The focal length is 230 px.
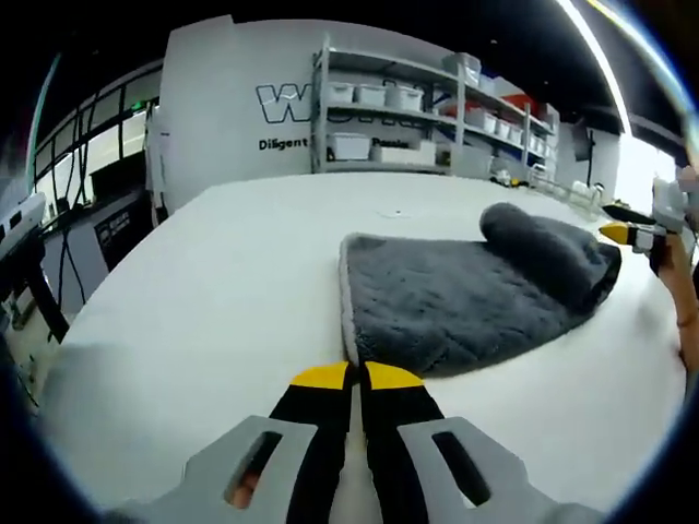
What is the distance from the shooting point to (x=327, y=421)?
66mm

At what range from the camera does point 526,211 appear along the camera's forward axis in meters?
0.533

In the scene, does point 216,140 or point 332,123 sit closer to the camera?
point 216,140

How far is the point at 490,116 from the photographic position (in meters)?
2.173

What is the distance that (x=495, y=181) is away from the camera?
3.670ft

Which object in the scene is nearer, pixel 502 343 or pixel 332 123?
pixel 502 343

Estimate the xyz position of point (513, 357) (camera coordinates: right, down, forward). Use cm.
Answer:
(10.8, 6.5, 12.0)

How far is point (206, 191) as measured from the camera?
68.2 centimetres

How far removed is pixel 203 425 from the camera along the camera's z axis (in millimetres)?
78

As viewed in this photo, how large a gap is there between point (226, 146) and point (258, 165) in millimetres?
426

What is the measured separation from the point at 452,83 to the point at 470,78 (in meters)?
0.253

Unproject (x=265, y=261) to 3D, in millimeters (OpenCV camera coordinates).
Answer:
(-94, 0, 237)

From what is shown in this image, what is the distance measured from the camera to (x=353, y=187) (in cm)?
62.4

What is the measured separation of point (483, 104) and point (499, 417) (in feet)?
12.947

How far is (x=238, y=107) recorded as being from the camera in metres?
1.800

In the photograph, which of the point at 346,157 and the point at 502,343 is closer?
the point at 502,343

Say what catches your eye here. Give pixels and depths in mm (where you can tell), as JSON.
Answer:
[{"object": "grey towel", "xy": [459, 296], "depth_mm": 167}, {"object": "thick roll", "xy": [546, 246]}, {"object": "white table", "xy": [209, 296], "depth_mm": 178}]

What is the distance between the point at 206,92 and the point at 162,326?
2640 millimetres
